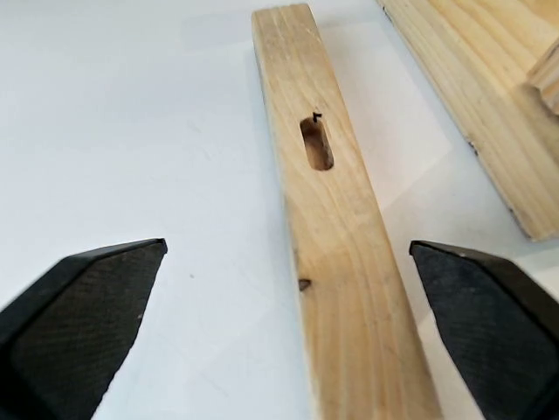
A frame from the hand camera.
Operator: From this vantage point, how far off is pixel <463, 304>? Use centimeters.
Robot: 7.1 centimeters
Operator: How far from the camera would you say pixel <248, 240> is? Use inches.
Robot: 5.4 inches
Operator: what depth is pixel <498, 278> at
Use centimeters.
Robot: 6.1 centimeters
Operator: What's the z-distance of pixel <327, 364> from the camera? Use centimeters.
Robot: 9.0 centimeters
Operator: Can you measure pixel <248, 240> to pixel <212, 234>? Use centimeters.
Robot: 1.9 centimeters
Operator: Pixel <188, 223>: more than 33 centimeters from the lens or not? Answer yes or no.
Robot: no
